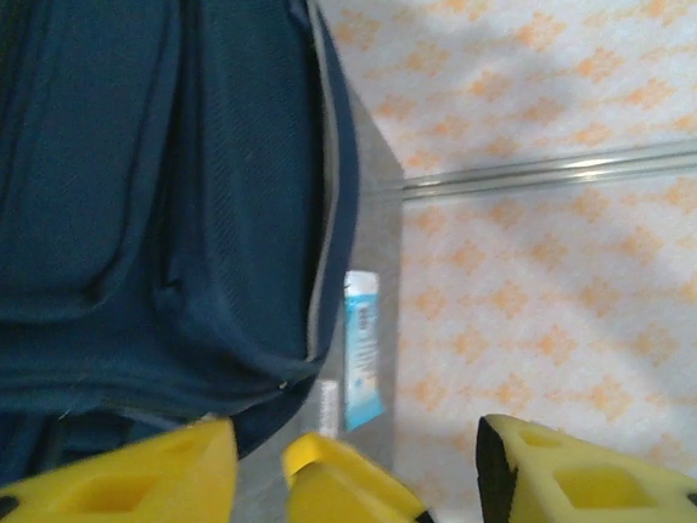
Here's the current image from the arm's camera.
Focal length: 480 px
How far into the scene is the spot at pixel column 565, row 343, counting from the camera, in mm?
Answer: ~676 mm
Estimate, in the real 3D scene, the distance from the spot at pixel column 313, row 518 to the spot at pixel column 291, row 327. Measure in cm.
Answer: ~9.3 cm
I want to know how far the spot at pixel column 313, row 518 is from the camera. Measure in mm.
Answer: ~143 mm
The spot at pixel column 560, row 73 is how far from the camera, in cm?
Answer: ~57.3 cm
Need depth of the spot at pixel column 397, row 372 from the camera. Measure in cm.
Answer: ~75.9 cm
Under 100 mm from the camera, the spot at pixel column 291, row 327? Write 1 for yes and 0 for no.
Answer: 0
